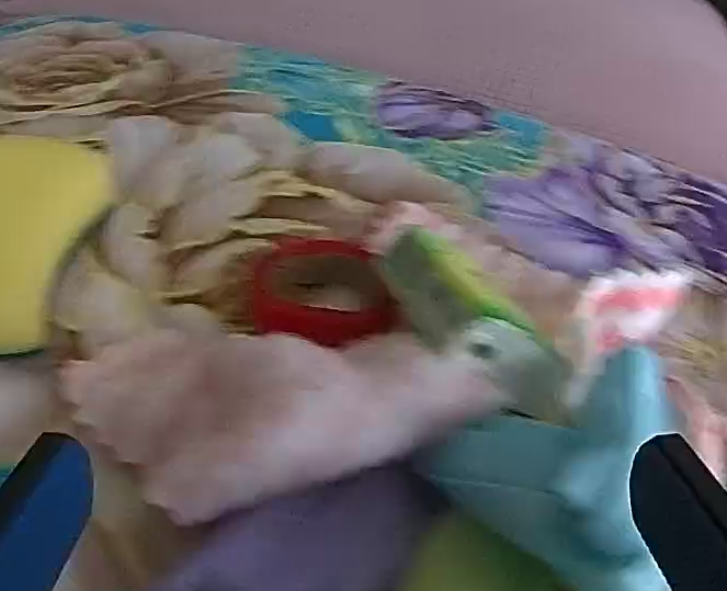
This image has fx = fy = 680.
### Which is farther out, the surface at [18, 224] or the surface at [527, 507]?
The surface at [18, 224].

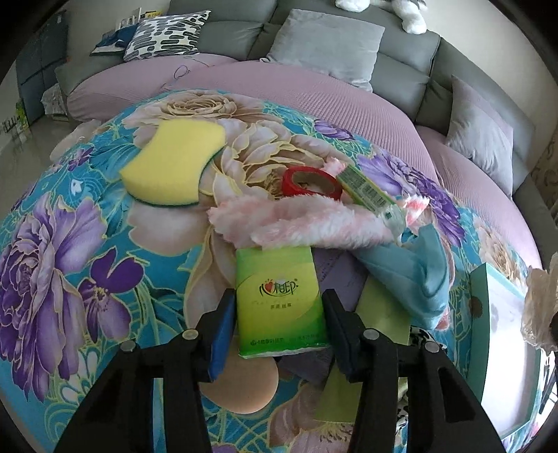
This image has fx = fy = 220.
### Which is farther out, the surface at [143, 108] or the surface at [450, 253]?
The surface at [143, 108].

